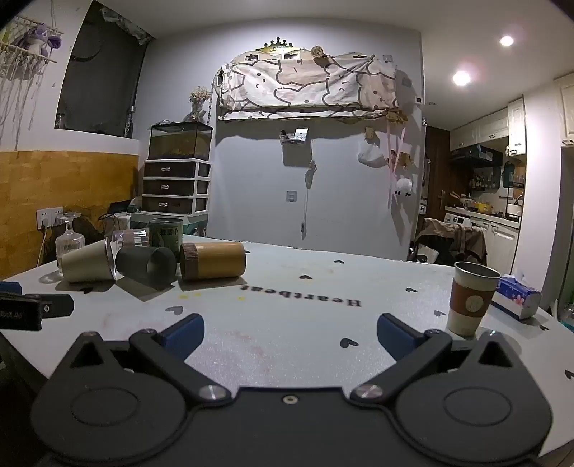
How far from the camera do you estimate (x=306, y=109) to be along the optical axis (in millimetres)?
1211

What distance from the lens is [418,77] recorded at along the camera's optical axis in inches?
43.30

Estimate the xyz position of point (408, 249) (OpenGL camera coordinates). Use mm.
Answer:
(606, -2, -1316)

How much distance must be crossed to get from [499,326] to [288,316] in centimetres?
38.3

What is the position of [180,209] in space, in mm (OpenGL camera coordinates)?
(-556, 195, -1231)

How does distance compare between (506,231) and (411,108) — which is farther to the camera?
(506,231)

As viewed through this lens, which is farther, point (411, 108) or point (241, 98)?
point (241, 98)

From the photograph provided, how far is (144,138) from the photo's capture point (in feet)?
4.581

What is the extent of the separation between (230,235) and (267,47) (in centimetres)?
110.9

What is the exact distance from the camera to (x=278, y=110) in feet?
4.036

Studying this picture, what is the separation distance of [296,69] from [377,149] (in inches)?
23.77

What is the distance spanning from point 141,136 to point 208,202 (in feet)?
2.208

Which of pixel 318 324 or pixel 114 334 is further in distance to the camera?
pixel 318 324

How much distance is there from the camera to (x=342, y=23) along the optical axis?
1.092 metres

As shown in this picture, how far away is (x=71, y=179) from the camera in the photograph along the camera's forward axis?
934 mm

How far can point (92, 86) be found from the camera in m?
0.956

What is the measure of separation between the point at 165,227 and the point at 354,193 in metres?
1.035

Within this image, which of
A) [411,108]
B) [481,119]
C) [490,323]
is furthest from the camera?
[481,119]

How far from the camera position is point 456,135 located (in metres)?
2.708

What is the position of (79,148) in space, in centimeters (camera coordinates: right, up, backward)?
(-107.3, 50.6, -94.6)

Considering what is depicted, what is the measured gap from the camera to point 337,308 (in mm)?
425

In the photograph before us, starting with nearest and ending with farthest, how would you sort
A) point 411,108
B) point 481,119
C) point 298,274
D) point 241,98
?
point 298,274 → point 411,108 → point 241,98 → point 481,119

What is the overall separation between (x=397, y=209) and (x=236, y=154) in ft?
2.944
